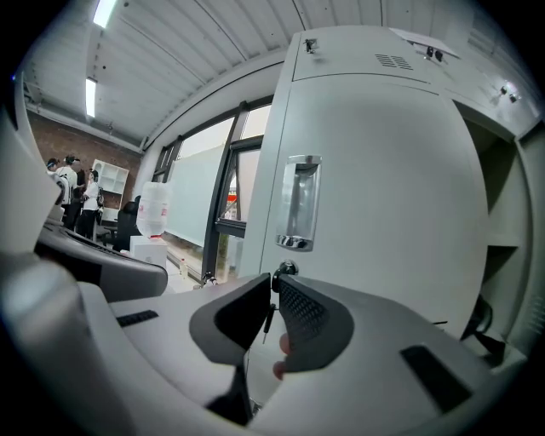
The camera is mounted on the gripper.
Question: What's the 3D distance pixel column 318, row 132 to the locker door at column 375, row 197?
A. 5 cm
B. 10 cm
C. 2 cm
Answer: B

Question: Need depth of the locker door at column 375, row 197 from the camera.
A. 15 cm
B. 22 cm
C. 11 cm
Answer: C

Question: If I drew a straight line from pixel column 231, row 255 to pixel column 190, row 134, how long would it be?
A. 110 cm
B. 507 cm
C. 51 cm
D. 236 cm
Answer: D

